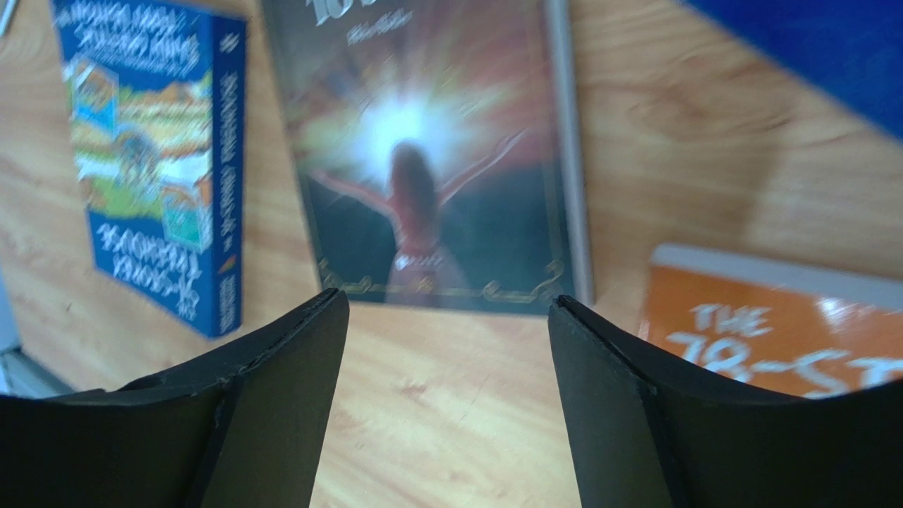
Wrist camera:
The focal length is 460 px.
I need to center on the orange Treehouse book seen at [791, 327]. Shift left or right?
right
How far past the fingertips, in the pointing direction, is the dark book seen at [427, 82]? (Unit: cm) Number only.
8.5
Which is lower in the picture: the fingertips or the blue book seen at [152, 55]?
the fingertips
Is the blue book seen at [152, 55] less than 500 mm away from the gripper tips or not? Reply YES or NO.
YES
